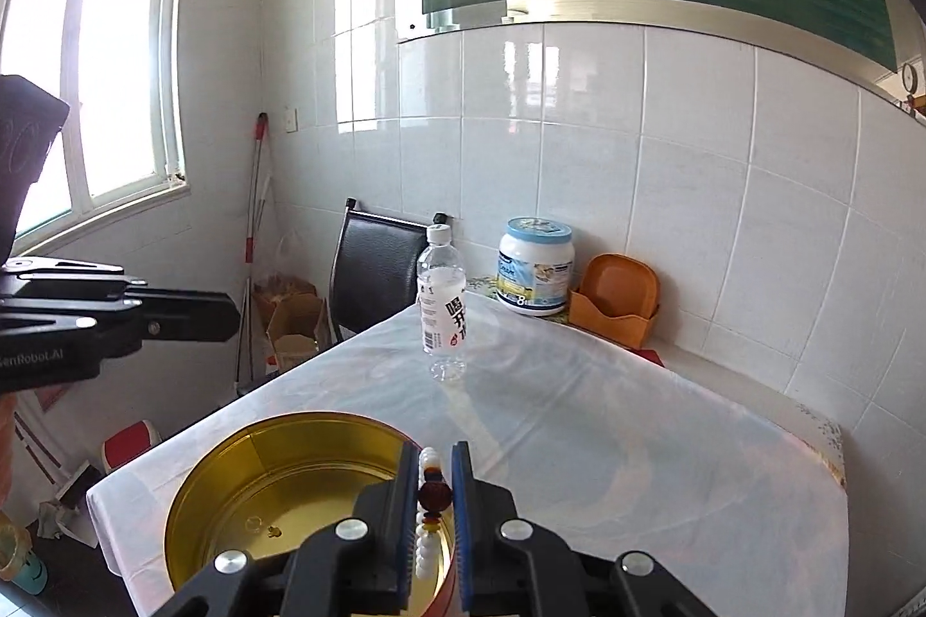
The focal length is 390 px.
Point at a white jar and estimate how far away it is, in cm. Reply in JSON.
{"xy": [535, 253], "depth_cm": 64.5}
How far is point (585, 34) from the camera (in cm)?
49.4
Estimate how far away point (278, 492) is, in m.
0.404
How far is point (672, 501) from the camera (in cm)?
38.1
